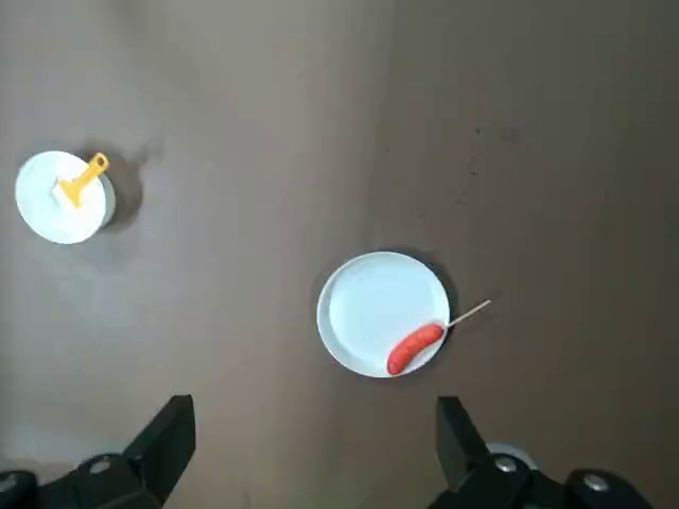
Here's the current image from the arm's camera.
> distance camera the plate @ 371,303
About 57.8 centimeters.
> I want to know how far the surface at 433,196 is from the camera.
About 55.3 centimeters.
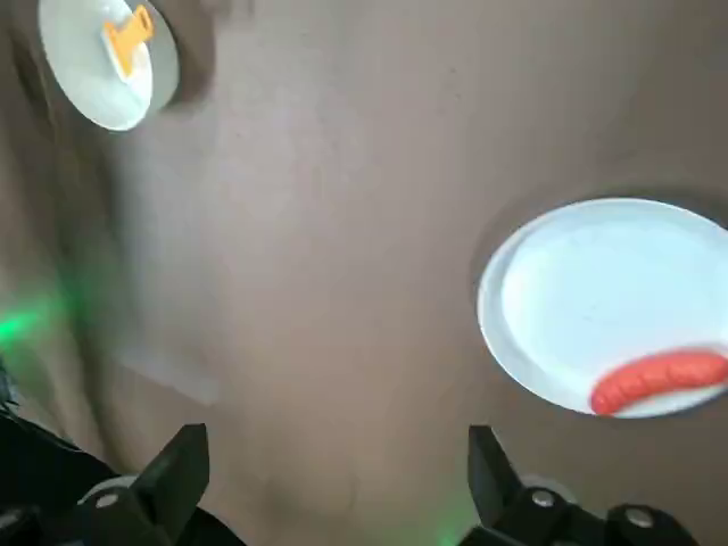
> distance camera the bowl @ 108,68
About 40.7 centimeters.
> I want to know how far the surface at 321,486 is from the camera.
About 58.9 centimeters.
